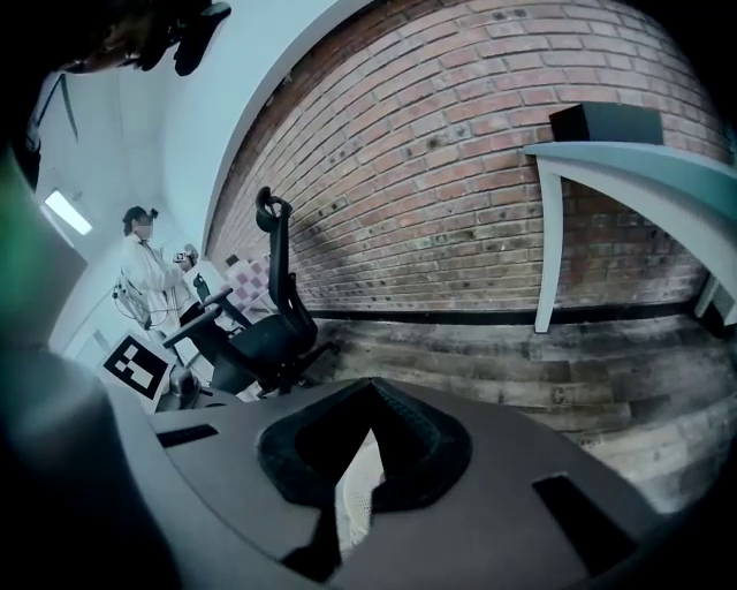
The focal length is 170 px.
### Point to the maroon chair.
can't see any maroon chair

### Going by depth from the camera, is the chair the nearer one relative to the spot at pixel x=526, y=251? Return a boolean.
false

